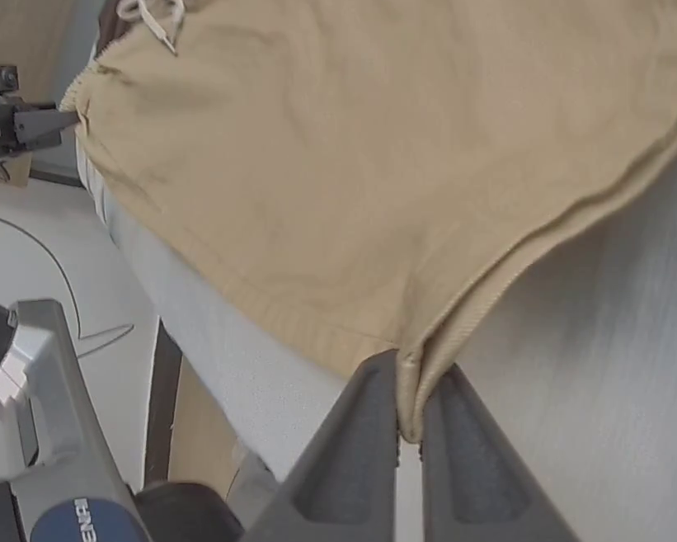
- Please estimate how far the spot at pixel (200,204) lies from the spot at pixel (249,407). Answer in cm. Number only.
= 13.8
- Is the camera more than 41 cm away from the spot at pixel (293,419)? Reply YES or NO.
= NO
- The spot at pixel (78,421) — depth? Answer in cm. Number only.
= 37.8
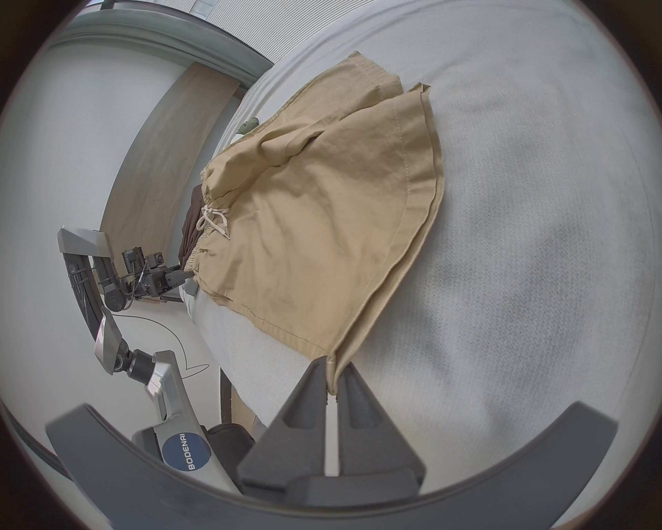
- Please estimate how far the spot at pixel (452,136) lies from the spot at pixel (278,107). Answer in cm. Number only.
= 44.1
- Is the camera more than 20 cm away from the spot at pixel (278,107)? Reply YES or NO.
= YES
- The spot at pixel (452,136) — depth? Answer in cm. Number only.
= 9.9
